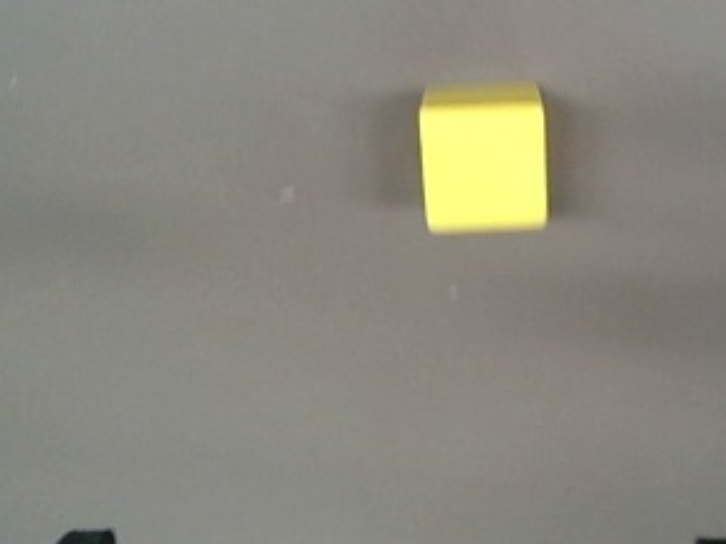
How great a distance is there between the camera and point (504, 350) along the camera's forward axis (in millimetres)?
469

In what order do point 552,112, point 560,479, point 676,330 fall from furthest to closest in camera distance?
point 560,479 > point 676,330 > point 552,112

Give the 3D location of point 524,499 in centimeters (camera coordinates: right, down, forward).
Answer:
(8.3, 11.5, 49.9)

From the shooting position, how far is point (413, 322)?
1.540 feet

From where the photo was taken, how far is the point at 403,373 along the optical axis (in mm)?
480

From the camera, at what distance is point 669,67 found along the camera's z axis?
407 millimetres

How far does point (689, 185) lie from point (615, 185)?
3.3 centimetres

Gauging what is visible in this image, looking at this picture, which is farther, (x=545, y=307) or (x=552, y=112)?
(x=545, y=307)

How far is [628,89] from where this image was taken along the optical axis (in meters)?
0.414

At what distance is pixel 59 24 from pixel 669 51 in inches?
10.44

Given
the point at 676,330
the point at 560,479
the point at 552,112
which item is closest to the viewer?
the point at 552,112

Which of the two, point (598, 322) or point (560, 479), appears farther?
point (560, 479)

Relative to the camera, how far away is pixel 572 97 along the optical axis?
0.418 metres

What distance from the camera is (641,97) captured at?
414 mm

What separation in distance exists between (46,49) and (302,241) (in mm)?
140

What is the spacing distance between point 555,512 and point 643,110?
212 mm

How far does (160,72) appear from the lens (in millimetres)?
439

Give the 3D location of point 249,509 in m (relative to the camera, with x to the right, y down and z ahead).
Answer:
(-0.057, 0.121, 0.522)

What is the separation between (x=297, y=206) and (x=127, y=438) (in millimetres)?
155

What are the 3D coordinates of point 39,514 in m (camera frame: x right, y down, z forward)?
(-0.166, 0.125, 0.540)

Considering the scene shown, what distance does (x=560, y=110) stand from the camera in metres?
0.421

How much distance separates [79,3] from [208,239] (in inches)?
4.64

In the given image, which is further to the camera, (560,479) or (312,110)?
(560,479)
